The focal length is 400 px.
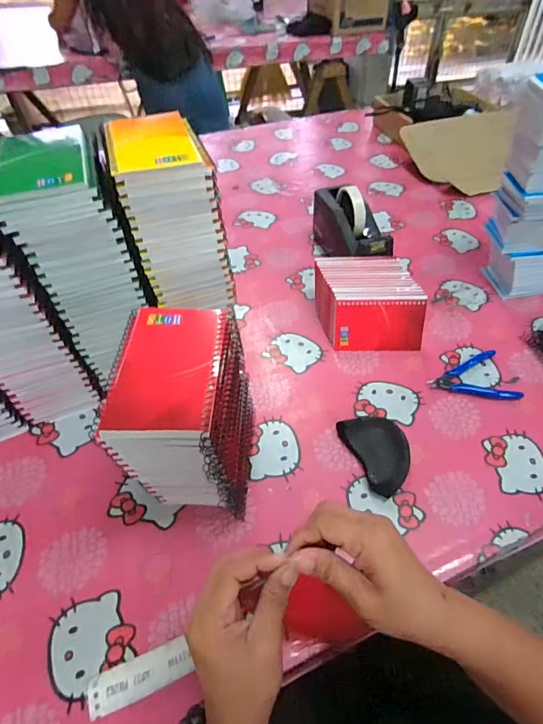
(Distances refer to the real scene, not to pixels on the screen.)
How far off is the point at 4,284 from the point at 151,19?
1744 millimetres

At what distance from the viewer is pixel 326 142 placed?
1105 millimetres

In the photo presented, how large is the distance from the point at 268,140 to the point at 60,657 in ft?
3.82

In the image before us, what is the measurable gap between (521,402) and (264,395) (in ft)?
1.16

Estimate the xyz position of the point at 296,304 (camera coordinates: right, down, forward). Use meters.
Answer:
(0.045, -0.095, 0.676)

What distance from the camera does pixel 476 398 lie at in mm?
531

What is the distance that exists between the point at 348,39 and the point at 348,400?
6.828 feet

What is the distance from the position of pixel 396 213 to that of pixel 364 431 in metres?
0.58

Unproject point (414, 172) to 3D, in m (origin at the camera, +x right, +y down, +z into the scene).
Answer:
(0.347, -0.456, 0.965)

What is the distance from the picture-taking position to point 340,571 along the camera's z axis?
26.7cm

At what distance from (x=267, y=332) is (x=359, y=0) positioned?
1.98 meters

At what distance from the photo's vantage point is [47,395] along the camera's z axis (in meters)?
0.52

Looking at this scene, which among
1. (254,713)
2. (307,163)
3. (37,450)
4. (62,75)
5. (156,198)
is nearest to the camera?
(254,713)

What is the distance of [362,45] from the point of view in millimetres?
1931

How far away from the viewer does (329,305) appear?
602 millimetres

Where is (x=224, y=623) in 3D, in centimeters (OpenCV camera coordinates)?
(-2.9, 16.8, 25.6)

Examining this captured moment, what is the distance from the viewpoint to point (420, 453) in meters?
0.49

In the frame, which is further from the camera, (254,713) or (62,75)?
(62,75)

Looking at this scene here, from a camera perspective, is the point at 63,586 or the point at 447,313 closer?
the point at 63,586

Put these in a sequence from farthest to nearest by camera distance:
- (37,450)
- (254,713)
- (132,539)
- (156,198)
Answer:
(37,450) > (132,539) > (156,198) > (254,713)

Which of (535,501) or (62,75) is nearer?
(535,501)

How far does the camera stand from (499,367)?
568 millimetres

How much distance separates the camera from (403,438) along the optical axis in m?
0.48
